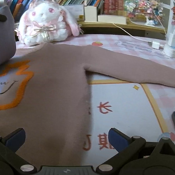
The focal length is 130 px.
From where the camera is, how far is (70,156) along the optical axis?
0.153 metres

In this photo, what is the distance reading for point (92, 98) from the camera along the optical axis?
23.9 centimetres

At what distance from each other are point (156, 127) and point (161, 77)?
0.143 meters

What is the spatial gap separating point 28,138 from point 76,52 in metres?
0.262

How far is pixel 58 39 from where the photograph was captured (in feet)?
1.418

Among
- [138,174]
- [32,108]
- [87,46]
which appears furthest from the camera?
[87,46]

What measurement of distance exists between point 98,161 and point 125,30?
21.34 inches

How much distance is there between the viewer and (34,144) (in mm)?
162

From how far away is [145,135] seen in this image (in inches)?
7.15

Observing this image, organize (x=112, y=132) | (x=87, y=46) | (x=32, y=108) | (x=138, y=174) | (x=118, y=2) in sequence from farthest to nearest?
1. (x=118, y=2)
2. (x=87, y=46)
3. (x=32, y=108)
4. (x=112, y=132)
5. (x=138, y=174)

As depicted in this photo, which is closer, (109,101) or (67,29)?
(109,101)

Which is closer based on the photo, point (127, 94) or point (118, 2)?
point (127, 94)

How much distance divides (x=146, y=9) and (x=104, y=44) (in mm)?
300

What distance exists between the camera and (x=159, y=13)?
0.481 meters

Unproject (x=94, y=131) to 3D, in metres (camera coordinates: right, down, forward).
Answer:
(0.012, 0.064, 0.189)

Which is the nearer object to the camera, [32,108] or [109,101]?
[32,108]

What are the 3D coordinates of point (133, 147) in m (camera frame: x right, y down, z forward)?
(0.031, 0.037, 0.076)

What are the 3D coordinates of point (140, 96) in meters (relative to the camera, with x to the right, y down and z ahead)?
(0.104, 0.015, 0.245)

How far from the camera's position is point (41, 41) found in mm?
419

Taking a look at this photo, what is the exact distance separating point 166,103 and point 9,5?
2.287ft

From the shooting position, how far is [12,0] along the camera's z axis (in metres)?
0.449

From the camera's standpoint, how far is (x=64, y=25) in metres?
0.423

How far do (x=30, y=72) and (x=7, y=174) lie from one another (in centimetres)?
28.3
